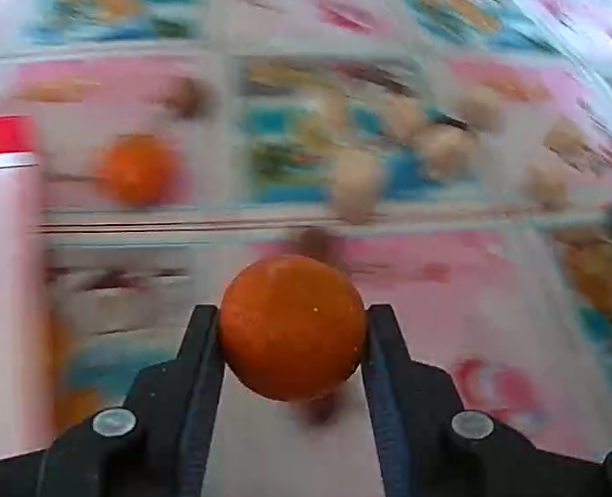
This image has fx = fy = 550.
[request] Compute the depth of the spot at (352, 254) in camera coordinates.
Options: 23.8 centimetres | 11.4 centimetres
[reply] 23.8 centimetres
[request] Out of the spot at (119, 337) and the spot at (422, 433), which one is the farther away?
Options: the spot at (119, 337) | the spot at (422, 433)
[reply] the spot at (119, 337)
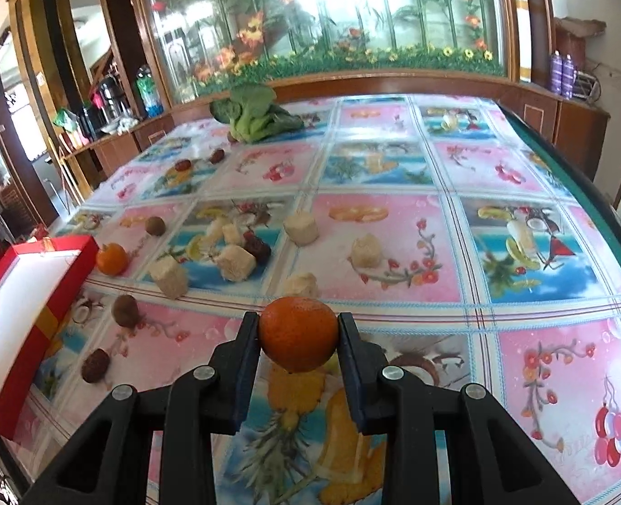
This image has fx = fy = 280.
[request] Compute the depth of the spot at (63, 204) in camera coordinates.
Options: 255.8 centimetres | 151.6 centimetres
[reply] 255.8 centimetres
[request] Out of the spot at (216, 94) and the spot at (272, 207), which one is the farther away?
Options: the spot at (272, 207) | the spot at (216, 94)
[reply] the spot at (216, 94)
